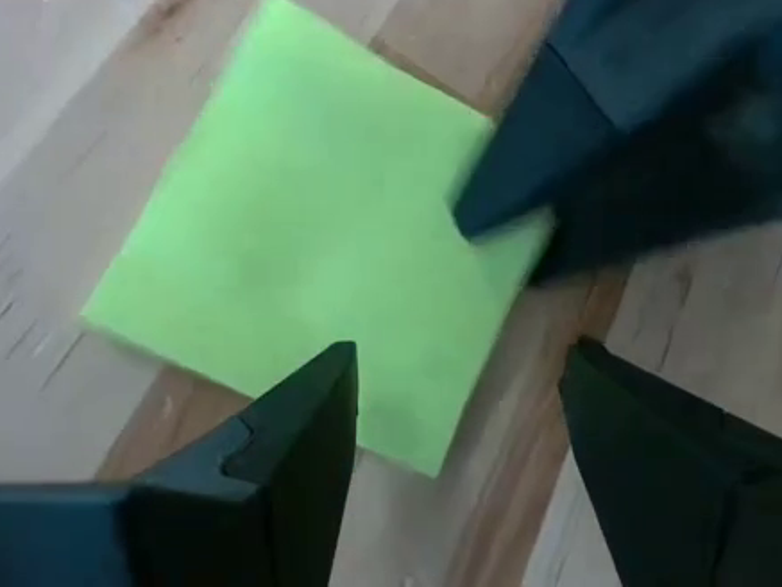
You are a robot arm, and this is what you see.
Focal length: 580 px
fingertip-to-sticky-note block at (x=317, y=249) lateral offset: 3.1 centimetres left
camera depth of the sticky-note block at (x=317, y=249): 12.3 centimetres
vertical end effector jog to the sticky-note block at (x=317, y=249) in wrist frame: 1.8 centimetres up
